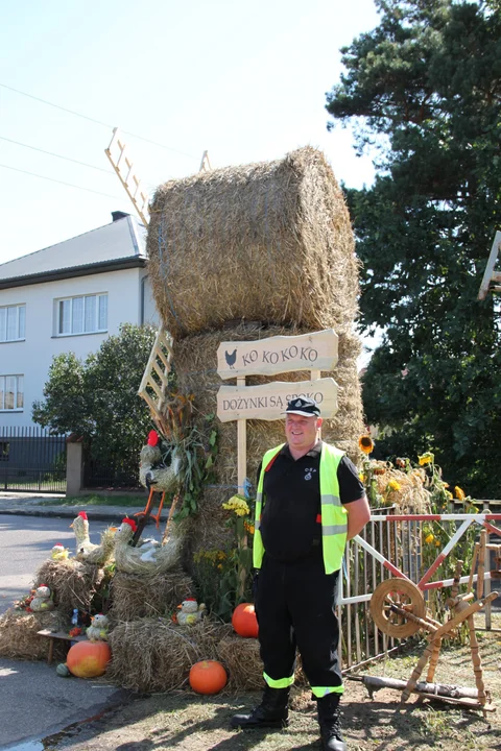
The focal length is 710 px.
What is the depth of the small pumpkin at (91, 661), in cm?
500.8
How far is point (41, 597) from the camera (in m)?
5.719
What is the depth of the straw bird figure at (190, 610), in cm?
503.9
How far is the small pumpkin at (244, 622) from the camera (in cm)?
475.0
